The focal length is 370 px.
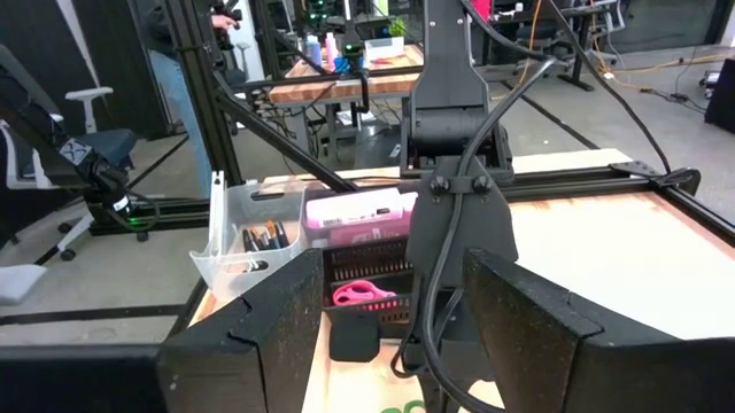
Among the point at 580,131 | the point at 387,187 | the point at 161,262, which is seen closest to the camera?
the point at 387,187

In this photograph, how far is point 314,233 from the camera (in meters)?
0.521

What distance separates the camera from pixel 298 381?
3.15 inches

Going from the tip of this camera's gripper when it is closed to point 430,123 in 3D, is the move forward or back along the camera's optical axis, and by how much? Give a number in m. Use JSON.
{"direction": "forward", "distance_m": 0.177}

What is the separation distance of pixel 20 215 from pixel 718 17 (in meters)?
7.056

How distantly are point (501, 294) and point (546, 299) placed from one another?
1.2 cm

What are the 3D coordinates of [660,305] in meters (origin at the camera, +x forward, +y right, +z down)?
(0.426, 0.340, 0.118)

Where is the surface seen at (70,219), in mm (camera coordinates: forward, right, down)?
(2579, -2054, 113)

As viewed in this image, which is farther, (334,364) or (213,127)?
(213,127)

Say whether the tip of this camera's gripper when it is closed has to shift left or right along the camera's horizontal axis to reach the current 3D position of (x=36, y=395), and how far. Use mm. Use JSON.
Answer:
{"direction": "left", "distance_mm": 40}

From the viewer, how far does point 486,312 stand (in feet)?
0.295

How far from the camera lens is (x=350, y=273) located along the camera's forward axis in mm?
509

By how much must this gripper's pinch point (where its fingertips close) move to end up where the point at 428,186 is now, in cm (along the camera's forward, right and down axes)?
(11.0, 2.7, -2.9)

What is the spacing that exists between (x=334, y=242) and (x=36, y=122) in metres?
0.495

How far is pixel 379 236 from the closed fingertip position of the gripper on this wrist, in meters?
0.406

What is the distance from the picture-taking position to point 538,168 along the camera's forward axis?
0.726 m

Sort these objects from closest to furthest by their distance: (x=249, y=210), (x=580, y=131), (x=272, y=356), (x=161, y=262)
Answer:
(x=272, y=356), (x=249, y=210), (x=161, y=262), (x=580, y=131)

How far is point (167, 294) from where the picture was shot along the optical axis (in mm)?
1825

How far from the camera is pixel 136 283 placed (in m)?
1.923

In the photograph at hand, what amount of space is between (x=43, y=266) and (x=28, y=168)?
1.852 feet

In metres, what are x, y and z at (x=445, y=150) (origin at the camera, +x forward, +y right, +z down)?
(0.286, 0.061, -0.040)

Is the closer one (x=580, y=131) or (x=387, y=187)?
(x=387, y=187)

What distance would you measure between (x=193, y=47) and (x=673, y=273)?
2.332 feet

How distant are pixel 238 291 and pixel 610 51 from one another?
5.322 meters

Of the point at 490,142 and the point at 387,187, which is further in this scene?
the point at 387,187

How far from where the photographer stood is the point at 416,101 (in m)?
0.295

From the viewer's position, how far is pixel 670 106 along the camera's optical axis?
3137 millimetres
